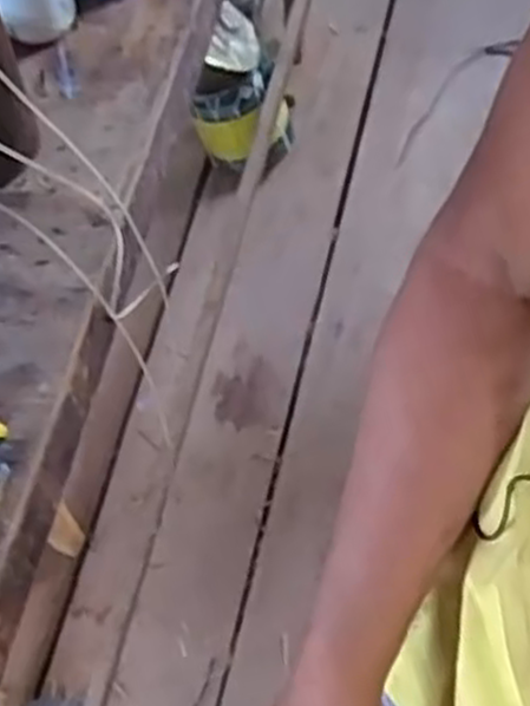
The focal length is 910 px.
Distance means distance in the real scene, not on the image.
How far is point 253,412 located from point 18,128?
790mm

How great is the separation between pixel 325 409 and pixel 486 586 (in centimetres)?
102.8

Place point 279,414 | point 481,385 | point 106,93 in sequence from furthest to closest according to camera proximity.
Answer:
point 279,414 > point 106,93 > point 481,385

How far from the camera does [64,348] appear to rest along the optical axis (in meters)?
0.693

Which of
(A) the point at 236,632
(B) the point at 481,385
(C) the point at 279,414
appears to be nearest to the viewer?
(B) the point at 481,385

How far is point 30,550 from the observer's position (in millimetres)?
673

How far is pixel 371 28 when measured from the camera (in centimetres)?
171.9

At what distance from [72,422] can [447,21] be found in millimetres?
1268

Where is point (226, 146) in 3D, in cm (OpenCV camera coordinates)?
(-6.3, -32.8, 148.6)

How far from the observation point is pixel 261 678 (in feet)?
4.076

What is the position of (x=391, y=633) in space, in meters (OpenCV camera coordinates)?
(0.063, 0.139, 0.447)

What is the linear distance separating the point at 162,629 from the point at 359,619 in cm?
86.0

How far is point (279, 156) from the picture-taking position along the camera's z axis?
59.97 inches

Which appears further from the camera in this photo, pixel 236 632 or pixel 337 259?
pixel 337 259

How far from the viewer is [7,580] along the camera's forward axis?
652 millimetres

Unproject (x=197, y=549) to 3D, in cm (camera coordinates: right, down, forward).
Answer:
(-9.8, 28.7, 131.0)

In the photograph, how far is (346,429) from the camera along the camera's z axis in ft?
4.754

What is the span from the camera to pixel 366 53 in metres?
1.716

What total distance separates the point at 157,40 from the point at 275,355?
704mm

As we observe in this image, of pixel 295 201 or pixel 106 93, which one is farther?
pixel 295 201

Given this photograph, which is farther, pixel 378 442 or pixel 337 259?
pixel 337 259

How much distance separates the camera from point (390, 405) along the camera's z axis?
1.410 ft
